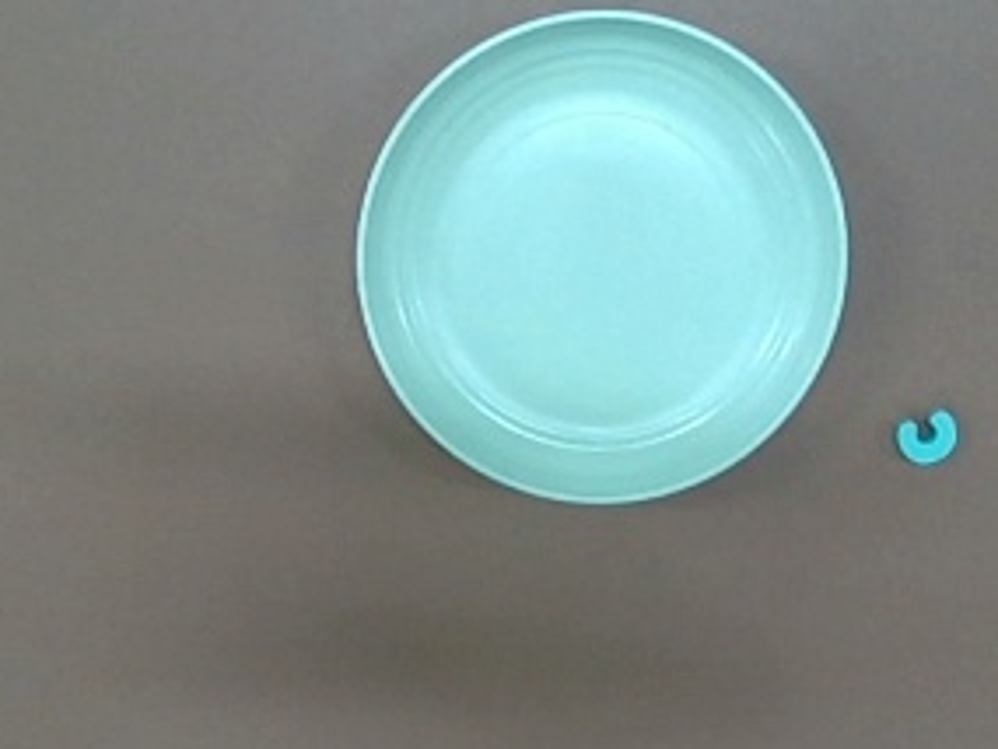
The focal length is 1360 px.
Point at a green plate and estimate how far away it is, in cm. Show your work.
Position in the image: (600, 257)
Edges: (355, 257), (849, 257)
Apparent size = 849 - 355 = 494 px
Actual size: about 19.8 cm
Distance from the camera = focal length * actual size / apparent size = 1360 * 19.8 / 494 = 54.5 cm
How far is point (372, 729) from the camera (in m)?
0.637
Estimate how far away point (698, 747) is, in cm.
63.3
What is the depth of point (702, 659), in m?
0.621
